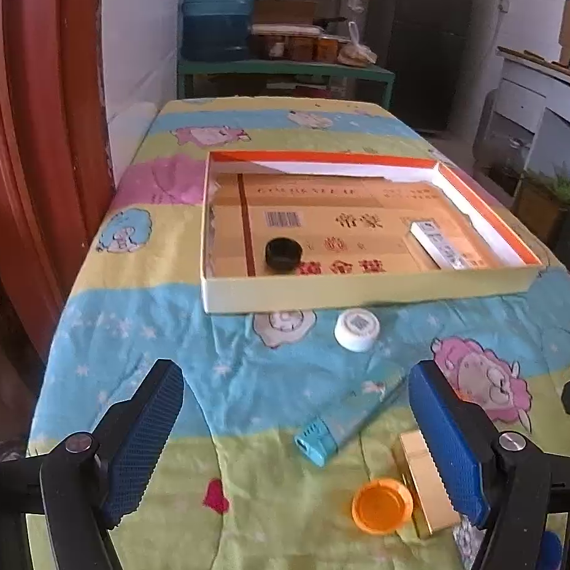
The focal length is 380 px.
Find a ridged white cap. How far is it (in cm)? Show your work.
Pixel: (356, 328)
Edge pixels: (336, 322), (377, 336)
Size in pixels = sqrt((377 - 336)^2 + (336 - 322)^2) = 43 px
Real size ≈ 3.0 cm
Distance from the camera = focal length * real size / size in pixels = 380 * 3.0 / 43 = 26.5 cm
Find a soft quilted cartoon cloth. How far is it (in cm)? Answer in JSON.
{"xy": [111, 356], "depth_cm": 22.3}
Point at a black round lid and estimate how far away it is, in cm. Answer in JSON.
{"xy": [283, 253], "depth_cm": 30.8}
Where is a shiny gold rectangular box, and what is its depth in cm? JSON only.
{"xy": [419, 483], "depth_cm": 16.3}
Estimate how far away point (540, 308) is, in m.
0.30
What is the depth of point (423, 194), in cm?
45.1
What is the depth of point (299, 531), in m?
0.15
